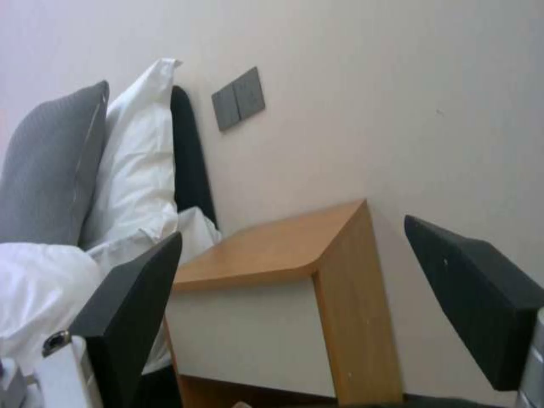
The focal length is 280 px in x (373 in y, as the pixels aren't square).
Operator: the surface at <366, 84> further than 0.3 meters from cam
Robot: yep
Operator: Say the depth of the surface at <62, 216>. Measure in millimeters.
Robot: 637 millimeters
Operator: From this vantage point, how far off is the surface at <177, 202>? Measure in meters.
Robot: 0.887 meters
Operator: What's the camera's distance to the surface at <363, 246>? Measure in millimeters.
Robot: 579 millimeters
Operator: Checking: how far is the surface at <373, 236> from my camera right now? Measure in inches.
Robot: 26.0 inches
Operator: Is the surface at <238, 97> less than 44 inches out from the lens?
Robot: yep
